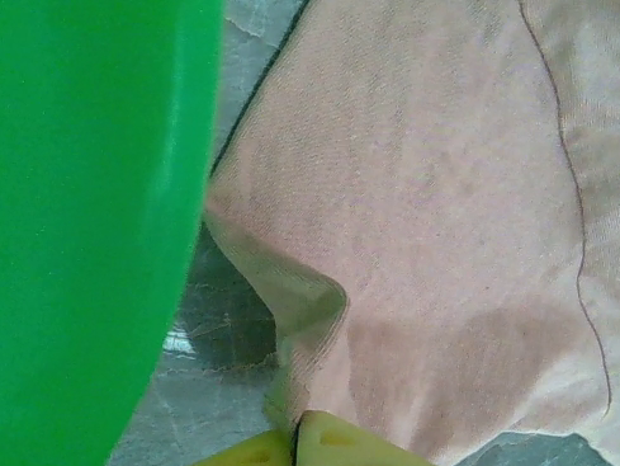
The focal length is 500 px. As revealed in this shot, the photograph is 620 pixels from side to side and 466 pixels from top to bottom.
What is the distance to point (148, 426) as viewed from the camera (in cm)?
15.0

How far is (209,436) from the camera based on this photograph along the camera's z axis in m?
0.160

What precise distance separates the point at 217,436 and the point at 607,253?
0.157m

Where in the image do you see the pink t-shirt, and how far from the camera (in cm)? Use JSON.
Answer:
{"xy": [446, 180], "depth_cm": 16.0}

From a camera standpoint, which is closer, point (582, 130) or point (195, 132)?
point (195, 132)

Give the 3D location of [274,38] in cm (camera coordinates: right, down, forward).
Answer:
(-0.9, -4.8, 12.5)

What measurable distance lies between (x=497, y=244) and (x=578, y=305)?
52mm

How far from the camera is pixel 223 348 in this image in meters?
0.151

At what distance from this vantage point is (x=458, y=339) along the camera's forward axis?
0.186m

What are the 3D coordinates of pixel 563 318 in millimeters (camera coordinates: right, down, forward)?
(100, 34, 199)

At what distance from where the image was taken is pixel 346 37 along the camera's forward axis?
0.132 m

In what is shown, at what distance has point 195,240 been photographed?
135 millimetres

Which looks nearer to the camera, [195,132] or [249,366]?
[195,132]

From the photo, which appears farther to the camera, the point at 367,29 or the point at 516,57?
the point at 516,57

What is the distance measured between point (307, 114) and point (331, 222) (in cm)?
3.3

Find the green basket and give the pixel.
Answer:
[28, 231]

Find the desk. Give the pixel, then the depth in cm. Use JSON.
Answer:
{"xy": [225, 320], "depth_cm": 14.7}

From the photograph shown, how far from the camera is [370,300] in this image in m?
0.165

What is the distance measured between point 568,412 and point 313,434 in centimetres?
18.1

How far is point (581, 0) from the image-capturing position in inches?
5.96
